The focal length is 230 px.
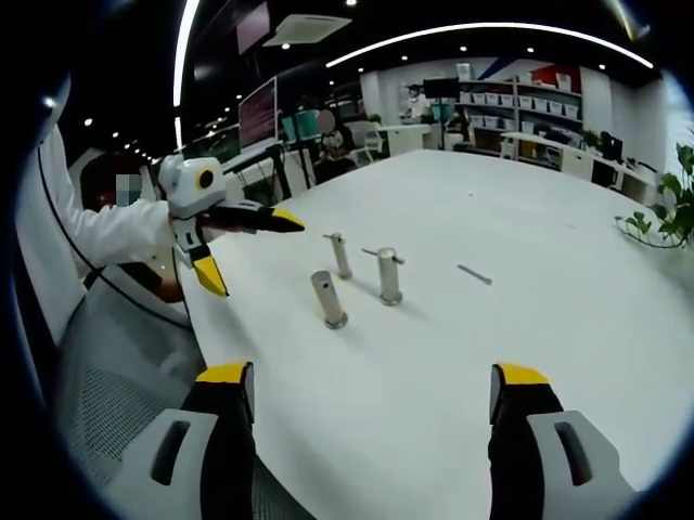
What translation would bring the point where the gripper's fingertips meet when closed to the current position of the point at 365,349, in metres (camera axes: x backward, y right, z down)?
(-0.088, 0.001, 0.019)

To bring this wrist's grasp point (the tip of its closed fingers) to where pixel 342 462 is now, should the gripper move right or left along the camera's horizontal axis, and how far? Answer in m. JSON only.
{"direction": "left", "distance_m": 0.018}

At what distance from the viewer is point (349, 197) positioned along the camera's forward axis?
57.1 cm

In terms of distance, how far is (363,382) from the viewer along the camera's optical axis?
185 millimetres

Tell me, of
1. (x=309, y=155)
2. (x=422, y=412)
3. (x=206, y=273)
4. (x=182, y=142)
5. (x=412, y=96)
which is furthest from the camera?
(x=412, y=96)

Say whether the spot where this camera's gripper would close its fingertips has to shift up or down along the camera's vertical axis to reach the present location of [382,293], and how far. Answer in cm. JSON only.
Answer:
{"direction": "up", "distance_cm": 3.1}

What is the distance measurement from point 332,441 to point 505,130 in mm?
5427

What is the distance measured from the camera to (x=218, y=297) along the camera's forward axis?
0.319 meters

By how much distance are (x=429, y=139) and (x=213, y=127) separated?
453.6 cm

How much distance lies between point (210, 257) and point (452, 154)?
3.428ft

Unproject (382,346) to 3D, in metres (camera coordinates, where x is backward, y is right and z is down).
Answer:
(-0.214, 0.020, 0.077)

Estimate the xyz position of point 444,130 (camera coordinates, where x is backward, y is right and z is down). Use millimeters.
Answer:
(-3178, 1370, -2243)

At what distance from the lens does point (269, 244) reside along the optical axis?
43.5 cm

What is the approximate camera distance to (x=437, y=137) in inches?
132.65

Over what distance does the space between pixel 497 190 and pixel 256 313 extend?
597 millimetres

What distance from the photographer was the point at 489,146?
3927mm

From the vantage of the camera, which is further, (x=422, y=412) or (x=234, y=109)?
(x=234, y=109)

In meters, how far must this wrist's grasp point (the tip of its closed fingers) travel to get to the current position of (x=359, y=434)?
0.073

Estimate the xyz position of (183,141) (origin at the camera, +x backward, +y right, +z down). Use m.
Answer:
(-3.360, -3.863, -2.720)

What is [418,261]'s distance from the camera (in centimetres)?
31.3

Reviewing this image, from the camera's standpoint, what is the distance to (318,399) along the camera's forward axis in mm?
176

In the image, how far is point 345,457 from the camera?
13.0cm

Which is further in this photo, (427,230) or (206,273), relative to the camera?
(427,230)

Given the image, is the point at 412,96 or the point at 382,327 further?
the point at 412,96

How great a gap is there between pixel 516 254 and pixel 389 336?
0.230m

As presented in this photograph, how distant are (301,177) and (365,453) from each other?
2.214 meters

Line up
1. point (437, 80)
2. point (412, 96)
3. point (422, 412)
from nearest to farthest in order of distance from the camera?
point (422, 412), point (437, 80), point (412, 96)
